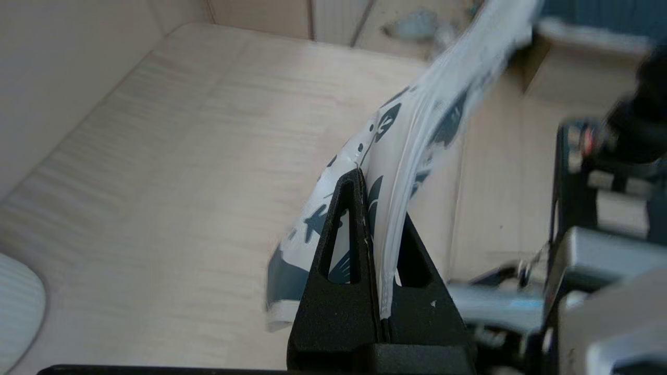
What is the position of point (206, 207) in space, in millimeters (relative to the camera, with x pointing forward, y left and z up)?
(270, 102, -11)

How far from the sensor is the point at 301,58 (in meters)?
0.37

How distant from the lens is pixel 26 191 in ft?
0.90

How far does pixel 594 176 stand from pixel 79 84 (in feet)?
2.05

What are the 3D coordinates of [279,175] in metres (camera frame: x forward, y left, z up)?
(0.287, 0.048, 0.015)

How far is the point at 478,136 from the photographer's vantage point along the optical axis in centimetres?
130.2

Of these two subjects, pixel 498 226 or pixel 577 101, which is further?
pixel 577 101

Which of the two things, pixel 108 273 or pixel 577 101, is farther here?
pixel 577 101

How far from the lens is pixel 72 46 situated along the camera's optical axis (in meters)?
0.29

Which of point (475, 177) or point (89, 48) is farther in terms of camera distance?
point (475, 177)

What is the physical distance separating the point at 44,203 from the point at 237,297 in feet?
0.59

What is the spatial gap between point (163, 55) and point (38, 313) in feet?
0.90

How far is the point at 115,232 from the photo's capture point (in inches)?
10.09

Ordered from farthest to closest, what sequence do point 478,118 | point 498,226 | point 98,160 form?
point 478,118 → point 498,226 → point 98,160

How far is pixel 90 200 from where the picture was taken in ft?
0.89

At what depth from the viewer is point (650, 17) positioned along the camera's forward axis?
39.44 inches

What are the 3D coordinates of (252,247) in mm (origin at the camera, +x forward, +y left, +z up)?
(252, 61, -40)

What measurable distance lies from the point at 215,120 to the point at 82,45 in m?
0.13

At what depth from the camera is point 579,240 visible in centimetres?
42.0

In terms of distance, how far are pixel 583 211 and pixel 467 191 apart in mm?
721

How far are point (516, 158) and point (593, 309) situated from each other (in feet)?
3.40

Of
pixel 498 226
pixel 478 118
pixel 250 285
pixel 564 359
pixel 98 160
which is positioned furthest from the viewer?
pixel 478 118

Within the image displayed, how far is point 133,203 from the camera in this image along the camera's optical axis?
0.886ft
